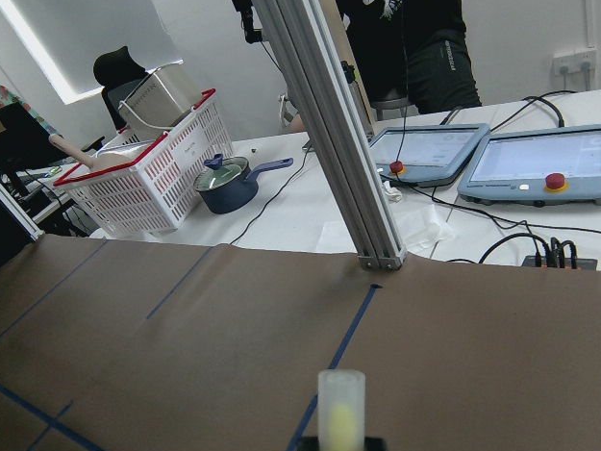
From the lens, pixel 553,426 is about 0.40 meters away.
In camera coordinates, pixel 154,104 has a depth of 1.38 meters.
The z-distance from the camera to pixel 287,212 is 1.11 meters.
